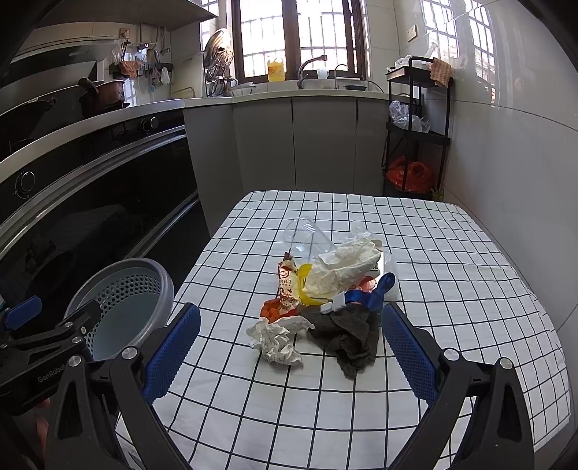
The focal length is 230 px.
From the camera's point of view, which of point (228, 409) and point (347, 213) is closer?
point (228, 409)

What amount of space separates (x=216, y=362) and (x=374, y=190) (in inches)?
50.47

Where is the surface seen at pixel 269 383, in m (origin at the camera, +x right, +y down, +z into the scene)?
(-0.023, 0.169, 0.217)

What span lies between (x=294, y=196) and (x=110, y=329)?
23.70 inches

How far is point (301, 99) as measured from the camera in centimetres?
108.2

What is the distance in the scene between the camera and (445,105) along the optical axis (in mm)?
683

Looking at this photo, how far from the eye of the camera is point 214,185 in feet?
3.50

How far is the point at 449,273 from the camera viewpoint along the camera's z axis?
336mm

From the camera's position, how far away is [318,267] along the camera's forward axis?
0.31 meters

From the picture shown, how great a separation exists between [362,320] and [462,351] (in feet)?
0.56

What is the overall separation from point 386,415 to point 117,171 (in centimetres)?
76.8

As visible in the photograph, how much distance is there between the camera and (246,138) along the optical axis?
1.25 metres

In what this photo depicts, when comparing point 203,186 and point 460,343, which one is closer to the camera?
point 460,343

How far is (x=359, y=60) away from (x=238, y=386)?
208.8cm

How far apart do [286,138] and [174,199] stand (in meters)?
0.75

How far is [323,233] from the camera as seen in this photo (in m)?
0.47

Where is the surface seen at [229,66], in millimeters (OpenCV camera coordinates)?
(-502, -1431, 1470)

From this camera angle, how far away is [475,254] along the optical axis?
372mm

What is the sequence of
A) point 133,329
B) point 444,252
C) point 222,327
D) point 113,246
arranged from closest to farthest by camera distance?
point 222,327
point 444,252
point 133,329
point 113,246

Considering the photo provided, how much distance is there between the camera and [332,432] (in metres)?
0.16

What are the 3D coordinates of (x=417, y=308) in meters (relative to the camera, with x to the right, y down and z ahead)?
(0.193, 0.107, 0.287)

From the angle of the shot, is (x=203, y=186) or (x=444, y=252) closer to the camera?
(x=444, y=252)

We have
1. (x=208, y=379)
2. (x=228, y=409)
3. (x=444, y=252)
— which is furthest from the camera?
(x=444, y=252)
